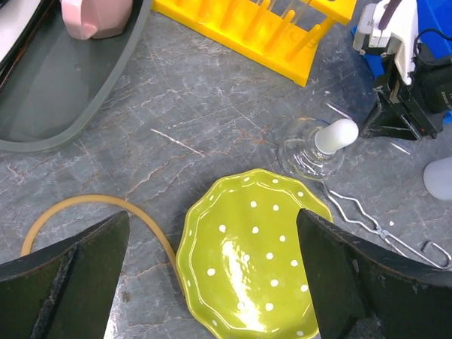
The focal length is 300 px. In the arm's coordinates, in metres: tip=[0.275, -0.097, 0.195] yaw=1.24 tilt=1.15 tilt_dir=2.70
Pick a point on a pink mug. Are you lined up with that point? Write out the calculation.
Pink mug: pixel (97, 19)
Where the gripper would land if lowered vertically: (174, 240)
Error right in the image ≈ -0.094 m
Error up in the image ≈ 0.218 m
Image right, in the arm's axes = (cos(yaw), sin(yaw)) = (cos(1.24), sin(1.24)) = (0.325, 0.946)
Image up, in the arm's axes = (-sin(yaw), cos(yaw)) = (-0.946, 0.325)
Move = error right × image right + error up × image up = -0.094 × (0.325, 0.946) + 0.218 × (-0.946, 0.325) = (-0.237, -0.018) m
Target = tip + move = (0.275, -0.097) + (-0.237, -0.018) = (0.038, -0.115) m
Distance to move = √((-0.237)² + (-0.018)²) = 0.238 m
Lined up (within 0.02 m)? 0.238 ≥ 0.02, so no
